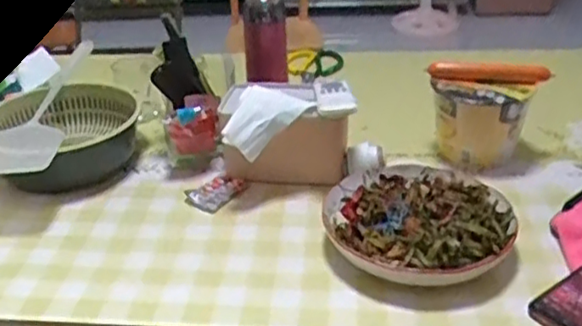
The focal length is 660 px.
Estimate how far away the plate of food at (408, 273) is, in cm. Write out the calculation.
Edges: (333, 186), (486, 272)
Real size ≈ 20.1 cm
Apparent size = √((486 − 333)² + (272 − 186)²) = 176 px
Distance = focal length × real size / apparent size = 660 × 20.1 / 176 = 75.4 cm
